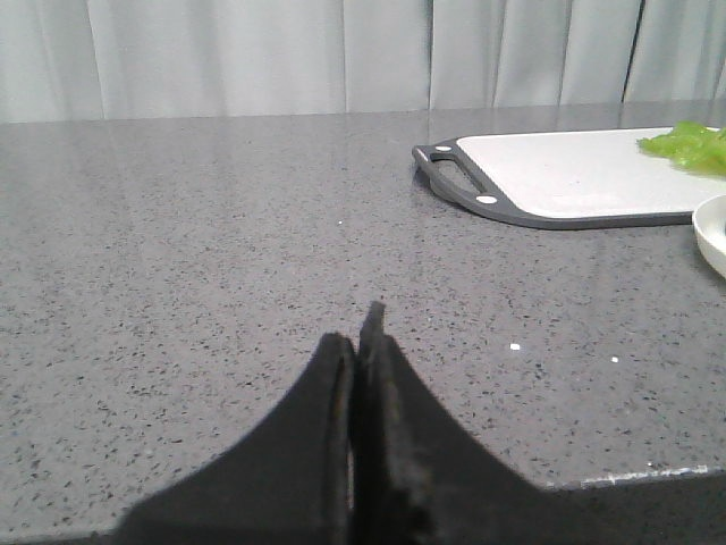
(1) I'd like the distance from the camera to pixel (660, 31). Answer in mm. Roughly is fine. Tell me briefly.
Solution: Roughly 762mm from the viewpoint.
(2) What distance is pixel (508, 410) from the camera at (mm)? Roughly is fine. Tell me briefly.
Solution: About 223mm.
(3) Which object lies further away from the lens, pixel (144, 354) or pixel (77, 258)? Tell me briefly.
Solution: Probably pixel (77, 258).
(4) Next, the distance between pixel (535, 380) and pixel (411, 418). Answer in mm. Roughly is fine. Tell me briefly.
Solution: 172mm
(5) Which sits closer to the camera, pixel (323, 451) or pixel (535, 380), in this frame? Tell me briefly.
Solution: Pixel (323, 451) is closer.
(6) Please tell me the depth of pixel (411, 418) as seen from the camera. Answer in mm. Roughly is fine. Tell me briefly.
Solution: It's about 84mm away.
